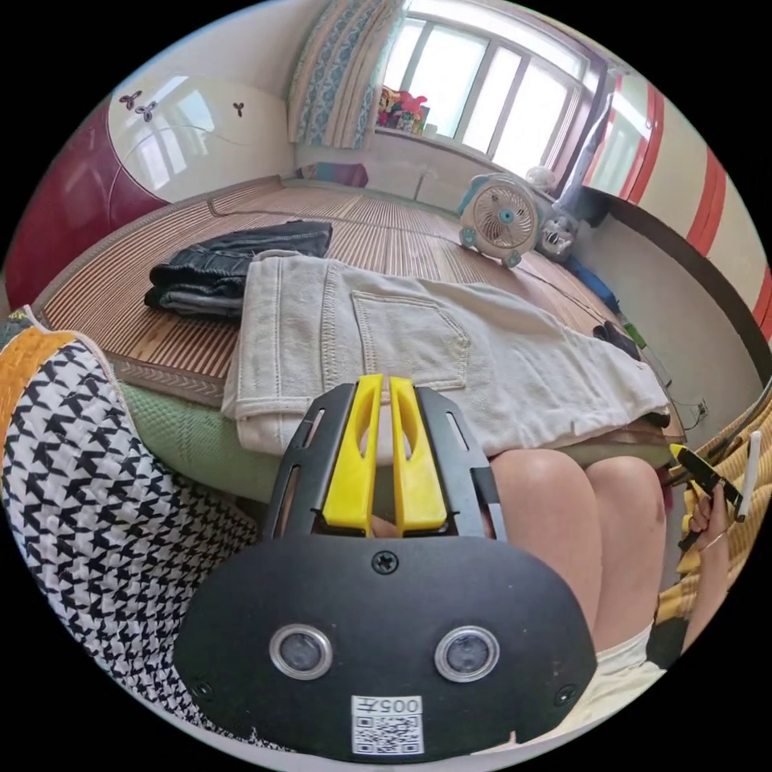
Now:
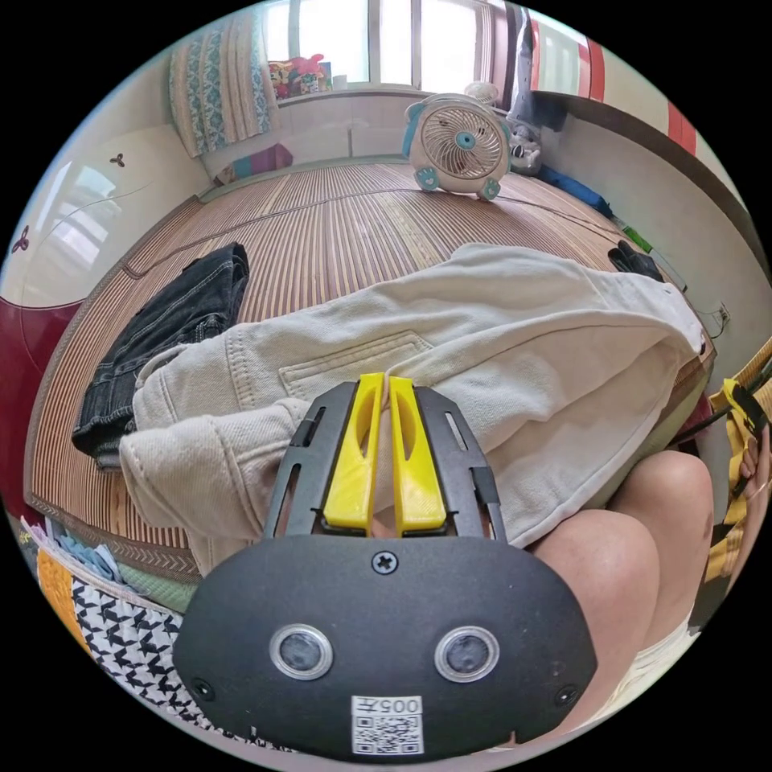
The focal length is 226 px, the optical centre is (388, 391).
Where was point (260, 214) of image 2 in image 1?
[336, 215]
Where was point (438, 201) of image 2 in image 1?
[471, 257]
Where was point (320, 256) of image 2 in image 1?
[381, 258]
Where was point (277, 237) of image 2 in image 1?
[349, 239]
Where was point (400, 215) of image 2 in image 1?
[440, 257]
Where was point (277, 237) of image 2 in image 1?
[348, 239]
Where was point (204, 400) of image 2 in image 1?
[308, 282]
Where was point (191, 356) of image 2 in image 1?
[307, 259]
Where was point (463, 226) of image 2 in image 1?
[482, 276]
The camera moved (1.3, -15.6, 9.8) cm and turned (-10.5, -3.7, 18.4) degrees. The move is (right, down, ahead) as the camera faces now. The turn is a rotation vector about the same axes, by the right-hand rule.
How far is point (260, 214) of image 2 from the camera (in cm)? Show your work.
Match in image 1: (336, 215)
Lens distortion: too large to triangulate
Depth by eye: about 49.2 cm
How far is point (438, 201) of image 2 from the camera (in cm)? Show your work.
Match in image 1: (471, 257)
Lens distortion: too large to triangulate
Depth by eye: about 47.3 cm
